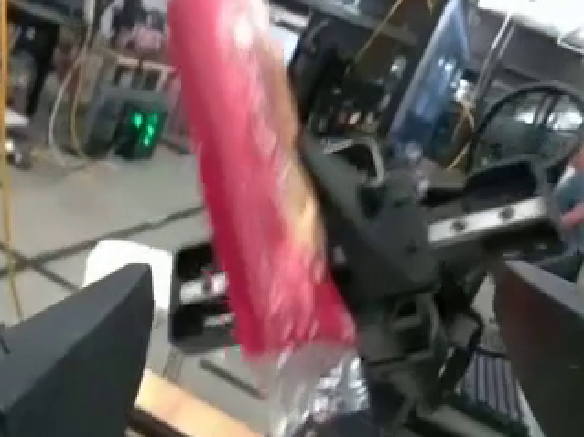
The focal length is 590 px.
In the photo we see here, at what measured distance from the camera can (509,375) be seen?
115.3 centimetres

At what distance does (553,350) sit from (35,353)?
0.238 feet

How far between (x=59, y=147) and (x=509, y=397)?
157.95 inches

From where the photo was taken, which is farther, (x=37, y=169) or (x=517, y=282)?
(x=37, y=169)

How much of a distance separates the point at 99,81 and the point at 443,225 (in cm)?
460.3

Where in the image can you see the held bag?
[233,117]

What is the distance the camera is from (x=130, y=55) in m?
4.67

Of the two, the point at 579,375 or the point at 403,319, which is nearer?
the point at 579,375

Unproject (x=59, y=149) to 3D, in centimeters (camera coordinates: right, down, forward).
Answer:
(-173.5, -51.9, 434.1)

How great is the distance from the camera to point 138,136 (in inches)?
191.81

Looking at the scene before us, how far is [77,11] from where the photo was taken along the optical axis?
4131mm

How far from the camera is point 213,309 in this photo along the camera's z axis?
288mm

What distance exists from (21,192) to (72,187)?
45.4cm

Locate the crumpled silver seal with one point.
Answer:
[315, 397]

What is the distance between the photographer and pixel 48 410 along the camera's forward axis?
6.8cm

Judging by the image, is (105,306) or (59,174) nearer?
(105,306)

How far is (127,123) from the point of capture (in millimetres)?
4758

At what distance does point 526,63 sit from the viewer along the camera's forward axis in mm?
4247

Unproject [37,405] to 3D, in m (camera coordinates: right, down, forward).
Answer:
(-0.028, 0.021, 0.066)
